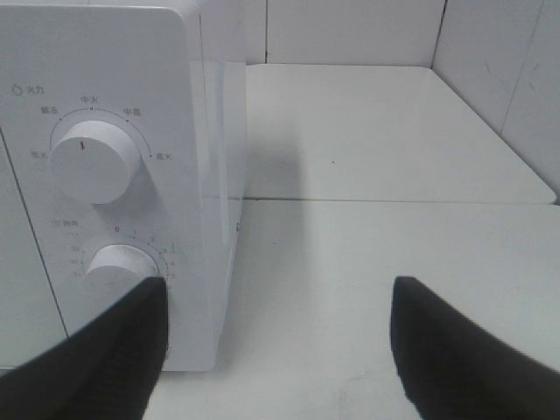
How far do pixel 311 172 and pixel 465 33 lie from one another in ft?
1.608

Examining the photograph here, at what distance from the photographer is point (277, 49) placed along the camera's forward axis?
968mm

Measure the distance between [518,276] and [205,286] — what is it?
1.052ft

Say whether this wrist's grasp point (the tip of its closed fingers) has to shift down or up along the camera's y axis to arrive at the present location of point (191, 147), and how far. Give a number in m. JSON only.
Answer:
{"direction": "up", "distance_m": 0.054}

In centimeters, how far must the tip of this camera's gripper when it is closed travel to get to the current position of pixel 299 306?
26.8

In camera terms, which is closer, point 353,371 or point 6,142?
point 6,142

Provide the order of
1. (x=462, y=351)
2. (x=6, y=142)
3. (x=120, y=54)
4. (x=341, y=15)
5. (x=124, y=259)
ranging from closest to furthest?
(x=462, y=351)
(x=120, y=54)
(x=6, y=142)
(x=124, y=259)
(x=341, y=15)

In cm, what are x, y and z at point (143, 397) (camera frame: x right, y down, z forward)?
(-3.1, 4.7, 10.1)

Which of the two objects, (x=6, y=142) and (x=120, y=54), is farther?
(x=6, y=142)

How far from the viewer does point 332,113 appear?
771 mm

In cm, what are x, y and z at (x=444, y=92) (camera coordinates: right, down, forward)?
(33.3, -20.5, 89.3)

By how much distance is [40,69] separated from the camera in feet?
0.646

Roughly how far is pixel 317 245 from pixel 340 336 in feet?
0.383

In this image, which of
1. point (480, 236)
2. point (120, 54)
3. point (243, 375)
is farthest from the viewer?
point (480, 236)

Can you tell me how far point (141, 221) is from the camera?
0.782 ft

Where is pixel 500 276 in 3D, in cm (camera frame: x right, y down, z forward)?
(21.3, 8.0, 42.5)

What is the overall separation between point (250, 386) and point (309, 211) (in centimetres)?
23.2

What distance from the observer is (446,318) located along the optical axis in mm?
94

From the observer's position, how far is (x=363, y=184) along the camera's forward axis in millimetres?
563

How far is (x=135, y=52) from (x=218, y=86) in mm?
94

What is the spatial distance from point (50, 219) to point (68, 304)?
62 millimetres

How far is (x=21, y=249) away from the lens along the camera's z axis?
0.818 ft

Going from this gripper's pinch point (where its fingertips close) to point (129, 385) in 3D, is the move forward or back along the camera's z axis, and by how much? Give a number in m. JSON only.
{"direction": "back", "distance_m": 0.029}

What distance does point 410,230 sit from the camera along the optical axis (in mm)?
483

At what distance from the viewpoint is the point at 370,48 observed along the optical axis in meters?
0.976

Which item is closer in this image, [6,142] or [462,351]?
[462,351]

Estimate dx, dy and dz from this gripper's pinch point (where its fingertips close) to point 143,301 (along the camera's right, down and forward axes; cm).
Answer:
(-3.1, -0.7, -2.2)
